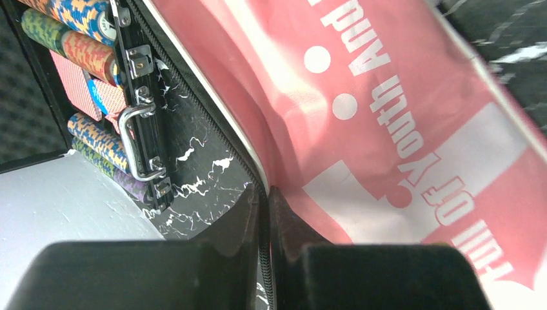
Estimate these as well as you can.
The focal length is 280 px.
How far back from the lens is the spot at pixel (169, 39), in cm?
The depth is 12cm.
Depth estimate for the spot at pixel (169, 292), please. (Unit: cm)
Depth: 3cm.
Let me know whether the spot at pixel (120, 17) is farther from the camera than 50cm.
No
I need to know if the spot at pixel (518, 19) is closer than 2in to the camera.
No
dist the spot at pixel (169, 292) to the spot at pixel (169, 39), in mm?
That's roughly 114mm.
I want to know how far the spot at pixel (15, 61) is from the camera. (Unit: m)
0.37m or so.
